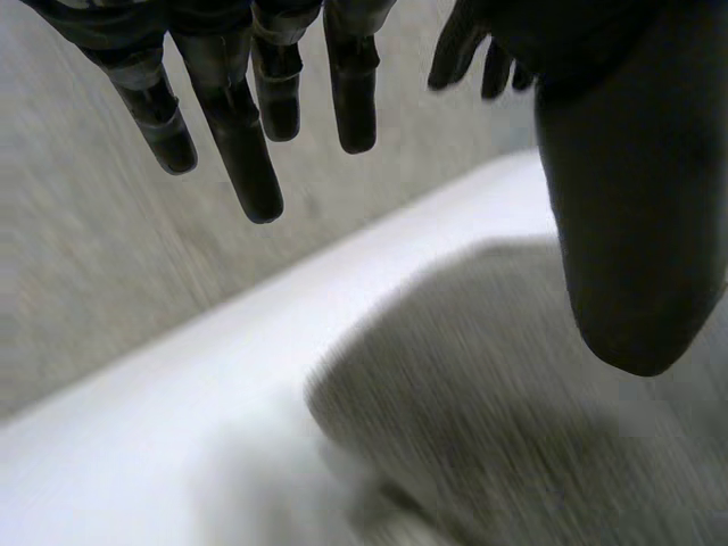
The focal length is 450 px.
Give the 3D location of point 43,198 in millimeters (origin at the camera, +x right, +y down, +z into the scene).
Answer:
(-373, -91, 514)

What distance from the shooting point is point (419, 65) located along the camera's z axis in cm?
80.0

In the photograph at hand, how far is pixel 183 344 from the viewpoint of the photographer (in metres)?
0.527

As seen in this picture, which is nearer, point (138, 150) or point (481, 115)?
point (138, 150)

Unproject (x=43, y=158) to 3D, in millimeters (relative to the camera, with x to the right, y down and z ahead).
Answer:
(-371, -137, 511)

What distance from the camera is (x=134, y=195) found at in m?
0.565

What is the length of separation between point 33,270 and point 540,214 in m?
0.628

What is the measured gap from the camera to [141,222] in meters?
0.572

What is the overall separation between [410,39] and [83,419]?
0.749m

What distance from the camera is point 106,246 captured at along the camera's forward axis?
55.1 cm

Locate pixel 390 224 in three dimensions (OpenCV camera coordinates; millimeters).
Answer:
(42, -85, 726)

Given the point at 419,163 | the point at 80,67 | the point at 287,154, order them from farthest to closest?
the point at 419,163 → the point at 287,154 → the point at 80,67

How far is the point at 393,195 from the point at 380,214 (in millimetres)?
45

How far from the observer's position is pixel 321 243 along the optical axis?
0.714m

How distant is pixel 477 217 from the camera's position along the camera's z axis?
640 millimetres

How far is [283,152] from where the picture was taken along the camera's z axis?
67.2 cm

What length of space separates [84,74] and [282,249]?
32.7 centimetres

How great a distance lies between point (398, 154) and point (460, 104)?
0.184 metres

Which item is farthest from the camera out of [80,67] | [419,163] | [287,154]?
[419,163]

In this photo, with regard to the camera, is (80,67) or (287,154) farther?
(287,154)

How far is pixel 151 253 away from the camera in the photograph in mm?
581

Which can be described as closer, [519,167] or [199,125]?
[199,125]

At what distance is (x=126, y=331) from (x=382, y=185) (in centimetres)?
45.5
